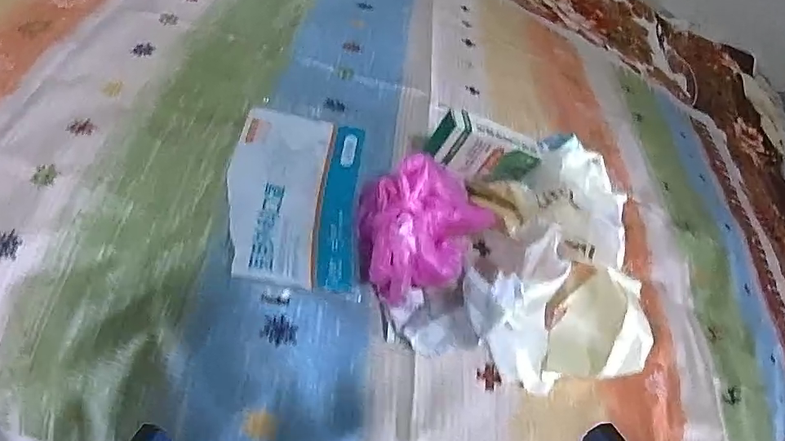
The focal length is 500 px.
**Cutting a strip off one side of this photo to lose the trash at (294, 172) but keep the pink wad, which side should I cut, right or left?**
left

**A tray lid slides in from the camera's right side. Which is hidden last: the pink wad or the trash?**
the trash

